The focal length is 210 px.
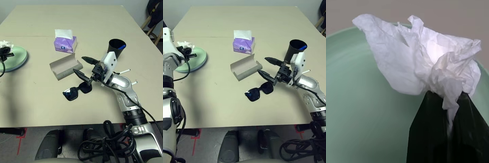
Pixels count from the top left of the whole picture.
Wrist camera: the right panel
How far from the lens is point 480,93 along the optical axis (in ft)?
0.69

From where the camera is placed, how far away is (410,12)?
27.6 cm

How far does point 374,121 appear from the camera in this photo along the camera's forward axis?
0.610 ft

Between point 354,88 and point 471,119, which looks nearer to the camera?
point 471,119

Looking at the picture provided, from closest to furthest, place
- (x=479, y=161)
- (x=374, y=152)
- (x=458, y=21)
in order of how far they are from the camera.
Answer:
(x=479, y=161) → (x=374, y=152) → (x=458, y=21)

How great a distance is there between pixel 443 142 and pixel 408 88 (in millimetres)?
44

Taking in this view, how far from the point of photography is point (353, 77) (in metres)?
0.20

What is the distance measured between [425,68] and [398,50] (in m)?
0.02

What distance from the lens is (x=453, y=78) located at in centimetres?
10.0

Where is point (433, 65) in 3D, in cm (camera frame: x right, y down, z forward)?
(1.4, -0.9, 11.1)

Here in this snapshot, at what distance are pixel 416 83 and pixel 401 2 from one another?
204 millimetres

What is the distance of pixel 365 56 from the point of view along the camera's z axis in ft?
0.70

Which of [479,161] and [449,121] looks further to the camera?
[449,121]

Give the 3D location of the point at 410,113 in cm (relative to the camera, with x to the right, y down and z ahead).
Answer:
(0.3, 2.9, 19.5)

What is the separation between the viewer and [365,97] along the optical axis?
19.6cm

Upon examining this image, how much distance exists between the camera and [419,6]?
284 millimetres

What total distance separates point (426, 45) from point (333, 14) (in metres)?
0.19

